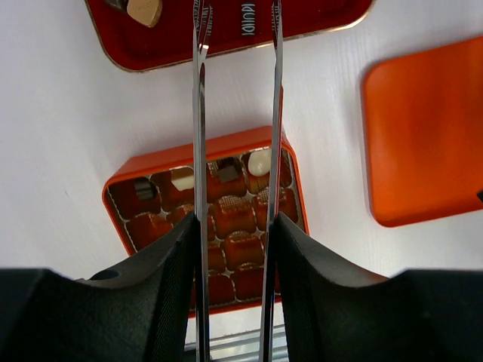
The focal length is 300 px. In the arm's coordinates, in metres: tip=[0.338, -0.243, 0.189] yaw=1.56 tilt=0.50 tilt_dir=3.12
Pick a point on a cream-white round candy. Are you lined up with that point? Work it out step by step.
Cream-white round candy: at (259, 161)
Spot straight below the gripper: (236, 154)
Gap right in the image ≈ 0.023 m
Gap up in the image ≈ -0.017 m
Image right, in the arm's axes = (cos(yaw), sin(yaw)) = (cos(1.56), sin(1.56)) = (0.011, 1.000)
Image up, in the arm's axes = (-sin(yaw), cos(yaw)) = (-1.000, 0.011)
Move = gap right × image right + gap up × image up = 0.023 × (0.011, 1.000) + (-0.017) × (-1.000, 0.011) = (0.017, 0.023) m
Goal = tip + move = (0.338, -0.243) + (0.017, 0.023) = (0.355, -0.220) m
Length of the move = √(0.017² + 0.023²) = 0.029 m
Lined up (within 0.02 m)? 0.029 ≥ 0.02, so no
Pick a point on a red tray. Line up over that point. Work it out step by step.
Red tray: at (138, 48)
Spot straight below the gripper: (236, 154)
Gap right in the image ≈ -0.091 m
Gap up in the image ≈ 0.088 m
Image right, in the arm's axes = (cos(yaw), sin(yaw)) = (cos(1.56), sin(1.56)) = (0.011, 1.000)
Image up, in the arm's axes = (-sin(yaw), cos(yaw)) = (-1.000, 0.011)
Move = gap right × image right + gap up × image up = -0.091 × (0.011, 1.000) + 0.088 × (-1.000, 0.011) = (-0.089, -0.090) m
Goal = tip + move = (0.338, -0.243) + (-0.089, -0.090) = (0.249, -0.333) m
Length of the move = √((-0.089)² + (-0.090)²) = 0.127 m
Lined up already (within 0.02 m)? 0.127 ≥ 0.02, so no
